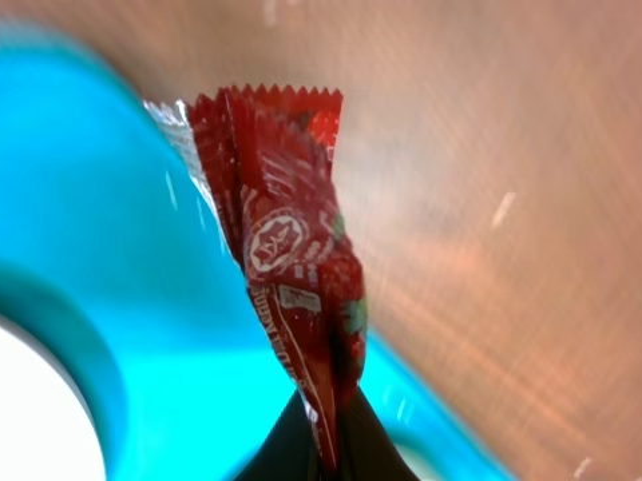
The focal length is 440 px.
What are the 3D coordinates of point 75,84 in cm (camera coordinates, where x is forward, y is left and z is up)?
(19.5, 10.9, 7.0)

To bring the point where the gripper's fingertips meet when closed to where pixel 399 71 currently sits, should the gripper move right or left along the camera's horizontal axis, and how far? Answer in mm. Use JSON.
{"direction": "right", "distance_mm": 39}

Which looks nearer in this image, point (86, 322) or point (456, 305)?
point (86, 322)

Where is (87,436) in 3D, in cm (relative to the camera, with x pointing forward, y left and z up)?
(22.7, 12.2, -10.2)

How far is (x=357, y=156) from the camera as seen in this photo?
226mm

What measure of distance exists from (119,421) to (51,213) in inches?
4.55

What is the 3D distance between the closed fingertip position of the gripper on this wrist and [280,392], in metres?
0.162

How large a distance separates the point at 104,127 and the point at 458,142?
0.177 meters

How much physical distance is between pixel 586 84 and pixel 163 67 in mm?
225

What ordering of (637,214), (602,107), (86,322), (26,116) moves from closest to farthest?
(26,116), (86,322), (602,107), (637,214)

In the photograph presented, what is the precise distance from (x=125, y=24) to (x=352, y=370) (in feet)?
0.633

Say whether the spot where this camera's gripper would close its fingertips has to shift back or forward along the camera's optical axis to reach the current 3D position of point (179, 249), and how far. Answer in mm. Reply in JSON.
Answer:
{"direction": "forward", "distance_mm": 124}

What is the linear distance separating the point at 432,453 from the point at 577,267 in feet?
0.488

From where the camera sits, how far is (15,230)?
8.05 inches

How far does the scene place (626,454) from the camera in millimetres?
310

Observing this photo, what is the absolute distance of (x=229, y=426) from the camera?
24.6 centimetres

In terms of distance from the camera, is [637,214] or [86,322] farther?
[637,214]

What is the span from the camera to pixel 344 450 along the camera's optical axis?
62 mm

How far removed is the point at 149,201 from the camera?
0.211 meters

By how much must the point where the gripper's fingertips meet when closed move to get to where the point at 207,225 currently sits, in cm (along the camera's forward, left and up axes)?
(12.5, 5.8, 4.2)

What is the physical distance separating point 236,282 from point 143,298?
47 millimetres

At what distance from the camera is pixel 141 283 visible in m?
0.220

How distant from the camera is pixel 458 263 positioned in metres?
0.250

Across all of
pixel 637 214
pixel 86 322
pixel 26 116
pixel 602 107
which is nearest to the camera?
pixel 26 116

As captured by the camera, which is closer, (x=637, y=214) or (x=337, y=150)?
(x=337, y=150)

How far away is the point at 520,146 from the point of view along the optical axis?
0.241 meters

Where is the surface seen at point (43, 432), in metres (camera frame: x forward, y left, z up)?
(0.225, 0.143, -0.099)
